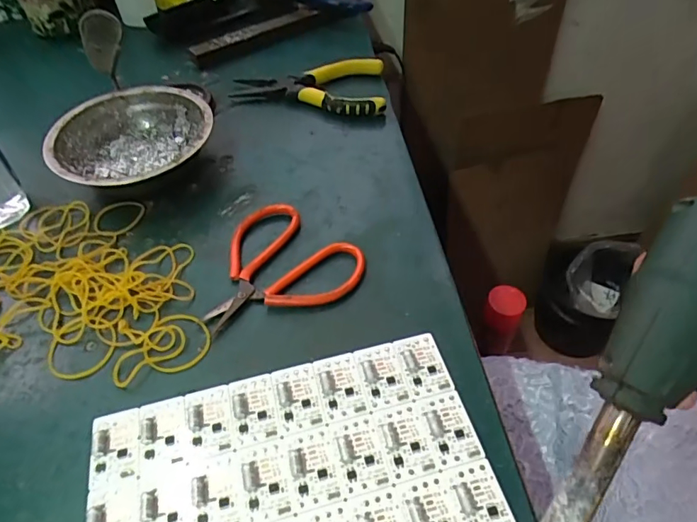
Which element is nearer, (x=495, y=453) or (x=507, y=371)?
(x=495, y=453)

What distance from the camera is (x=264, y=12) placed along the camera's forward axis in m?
0.570

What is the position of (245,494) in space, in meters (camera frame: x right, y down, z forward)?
(-0.052, 0.119, 0.247)

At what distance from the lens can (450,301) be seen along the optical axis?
12.65 inches

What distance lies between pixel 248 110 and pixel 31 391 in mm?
298

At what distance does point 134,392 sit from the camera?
28.6 cm

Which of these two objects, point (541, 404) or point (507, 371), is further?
point (507, 371)

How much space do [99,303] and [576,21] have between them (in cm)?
69.5

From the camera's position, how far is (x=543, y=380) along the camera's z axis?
0.430 metres

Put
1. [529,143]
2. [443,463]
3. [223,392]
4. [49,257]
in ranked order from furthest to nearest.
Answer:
[529,143] → [49,257] → [223,392] → [443,463]

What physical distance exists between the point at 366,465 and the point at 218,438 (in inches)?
3.23

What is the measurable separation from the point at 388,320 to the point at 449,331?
3.9 cm

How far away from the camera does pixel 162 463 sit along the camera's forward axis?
0.259 m

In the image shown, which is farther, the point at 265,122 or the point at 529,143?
the point at 529,143

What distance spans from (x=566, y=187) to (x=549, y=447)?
0.679 metres

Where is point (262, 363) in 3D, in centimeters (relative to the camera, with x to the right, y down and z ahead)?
(-5.2, 6.2, 29.4)

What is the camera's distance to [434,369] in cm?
29.0

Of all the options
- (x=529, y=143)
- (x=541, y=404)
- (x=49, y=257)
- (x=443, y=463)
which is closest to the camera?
(x=443, y=463)

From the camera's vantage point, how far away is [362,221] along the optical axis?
1.211 ft

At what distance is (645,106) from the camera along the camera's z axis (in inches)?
34.54

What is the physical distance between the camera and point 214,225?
0.372 metres

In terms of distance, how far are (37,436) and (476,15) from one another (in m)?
0.750

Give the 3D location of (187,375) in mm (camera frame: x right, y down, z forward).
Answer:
(-97, 69, 293)
